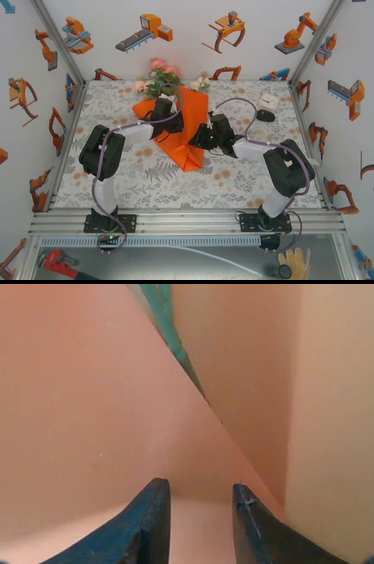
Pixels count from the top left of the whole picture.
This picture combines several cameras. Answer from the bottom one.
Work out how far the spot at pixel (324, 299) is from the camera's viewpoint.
16.0 centimetres, roughly.

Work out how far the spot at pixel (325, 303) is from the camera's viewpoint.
16.0 centimetres, roughly.

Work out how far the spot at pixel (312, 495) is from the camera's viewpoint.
16.6 centimetres, roughly.

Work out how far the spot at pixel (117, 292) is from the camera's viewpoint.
15.8 centimetres, roughly.

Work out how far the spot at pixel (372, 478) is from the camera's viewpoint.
16.1 centimetres, roughly.

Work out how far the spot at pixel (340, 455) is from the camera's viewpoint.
16.4 centimetres, roughly.

